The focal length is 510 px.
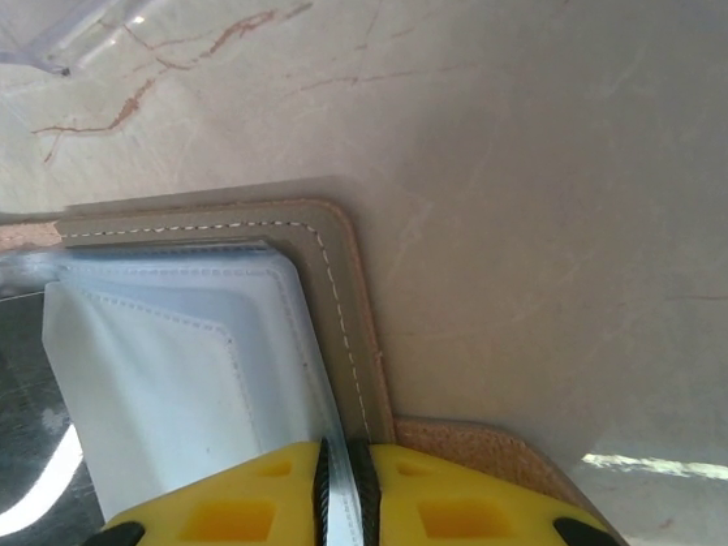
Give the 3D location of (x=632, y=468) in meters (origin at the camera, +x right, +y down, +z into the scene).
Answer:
(0.040, 0.029, 0.078)

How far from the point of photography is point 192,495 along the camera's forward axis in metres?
0.068

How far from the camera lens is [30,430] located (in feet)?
0.385

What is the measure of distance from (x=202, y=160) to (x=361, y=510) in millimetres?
64

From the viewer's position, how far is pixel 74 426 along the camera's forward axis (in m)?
0.113

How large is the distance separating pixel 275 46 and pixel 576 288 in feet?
0.163

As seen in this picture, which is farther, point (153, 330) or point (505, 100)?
point (153, 330)

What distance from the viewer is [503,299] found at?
0.235 ft

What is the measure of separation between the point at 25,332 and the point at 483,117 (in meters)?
0.101

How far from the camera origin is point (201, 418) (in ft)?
0.318

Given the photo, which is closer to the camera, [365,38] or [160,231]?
[365,38]

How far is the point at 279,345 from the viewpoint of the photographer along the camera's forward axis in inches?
3.24

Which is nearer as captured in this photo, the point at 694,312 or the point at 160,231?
the point at 694,312

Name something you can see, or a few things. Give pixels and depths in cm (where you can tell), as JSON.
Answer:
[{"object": "stitched cover", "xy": [344, 284], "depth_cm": 7.7}, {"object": "clear sleeve", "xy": [175, 375]}]

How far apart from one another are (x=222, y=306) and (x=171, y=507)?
31 mm

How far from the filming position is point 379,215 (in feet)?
0.235

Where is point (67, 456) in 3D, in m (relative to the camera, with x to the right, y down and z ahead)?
(-0.071, 0.044, 0.119)

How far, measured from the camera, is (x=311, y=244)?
7.5cm
